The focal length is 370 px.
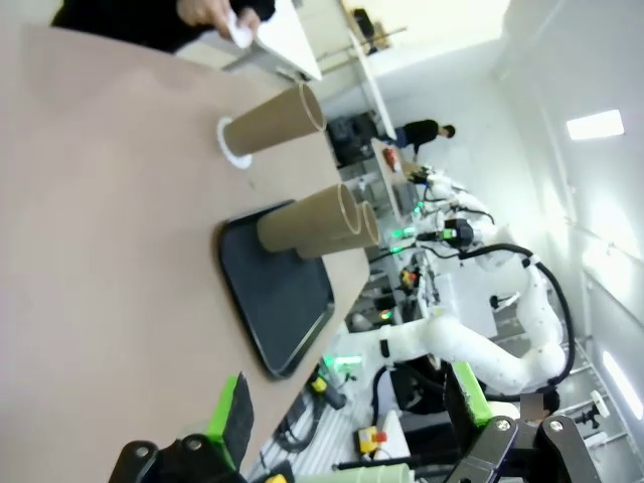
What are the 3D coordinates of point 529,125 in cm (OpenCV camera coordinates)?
(258.1, -152.2, 389.5)

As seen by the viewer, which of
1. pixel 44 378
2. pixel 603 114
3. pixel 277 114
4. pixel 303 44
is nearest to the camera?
pixel 44 378

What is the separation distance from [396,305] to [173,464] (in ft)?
8.366

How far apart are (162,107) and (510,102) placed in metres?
4.897

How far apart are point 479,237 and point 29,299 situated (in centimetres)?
109.4

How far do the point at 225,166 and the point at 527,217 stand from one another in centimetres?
490.6

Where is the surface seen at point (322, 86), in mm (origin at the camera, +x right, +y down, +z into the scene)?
(-2, -1777, 3783)

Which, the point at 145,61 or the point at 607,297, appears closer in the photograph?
the point at 145,61

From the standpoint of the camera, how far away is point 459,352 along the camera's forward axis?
3.046 ft

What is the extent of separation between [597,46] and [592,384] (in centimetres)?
339.2

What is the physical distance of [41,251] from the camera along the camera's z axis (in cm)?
25.8

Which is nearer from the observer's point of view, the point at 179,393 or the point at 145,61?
the point at 179,393

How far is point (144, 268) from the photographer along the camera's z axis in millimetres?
374

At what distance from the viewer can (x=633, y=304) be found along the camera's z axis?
2.512 m

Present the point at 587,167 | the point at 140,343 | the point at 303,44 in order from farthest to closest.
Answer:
the point at 587,167, the point at 303,44, the point at 140,343

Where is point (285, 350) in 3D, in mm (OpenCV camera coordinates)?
(-62, 172, 594)

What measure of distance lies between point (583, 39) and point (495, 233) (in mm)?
2556

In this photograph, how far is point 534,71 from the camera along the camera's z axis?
3.193 meters

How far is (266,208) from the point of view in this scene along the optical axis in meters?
0.652

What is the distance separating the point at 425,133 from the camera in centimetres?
434.9

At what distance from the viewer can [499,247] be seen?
0.964 meters

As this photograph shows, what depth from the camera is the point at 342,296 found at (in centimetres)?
90.4
